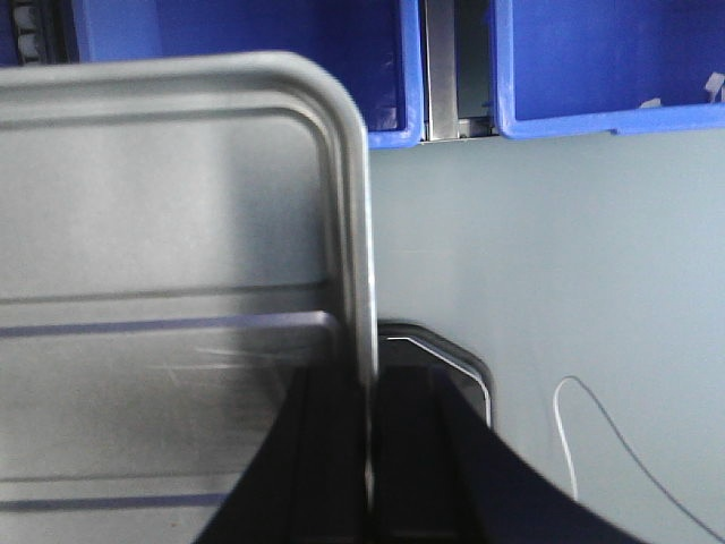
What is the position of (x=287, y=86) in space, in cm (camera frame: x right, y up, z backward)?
(-1.5, 3.3, -11.1)

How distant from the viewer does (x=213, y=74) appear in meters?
0.111

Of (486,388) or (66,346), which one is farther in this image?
(486,388)

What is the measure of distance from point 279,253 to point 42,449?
7.0 centimetres

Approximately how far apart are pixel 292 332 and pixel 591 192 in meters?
0.884

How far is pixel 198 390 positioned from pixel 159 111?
0.059 m

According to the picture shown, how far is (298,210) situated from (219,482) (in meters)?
0.065

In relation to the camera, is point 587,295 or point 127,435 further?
point 587,295

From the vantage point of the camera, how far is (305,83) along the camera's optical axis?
11.1 centimetres

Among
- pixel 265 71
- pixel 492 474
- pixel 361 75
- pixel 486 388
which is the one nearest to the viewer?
pixel 492 474

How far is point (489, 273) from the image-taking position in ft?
3.048

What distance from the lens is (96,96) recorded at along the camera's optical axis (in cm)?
11.1

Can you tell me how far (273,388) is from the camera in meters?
0.123

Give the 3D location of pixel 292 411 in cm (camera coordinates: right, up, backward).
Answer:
(-1.2, -2.8, -10.0)

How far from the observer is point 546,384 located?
961 mm

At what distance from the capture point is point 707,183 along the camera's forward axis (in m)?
0.970

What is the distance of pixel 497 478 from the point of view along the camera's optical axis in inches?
3.16

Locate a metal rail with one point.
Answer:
(453,68)
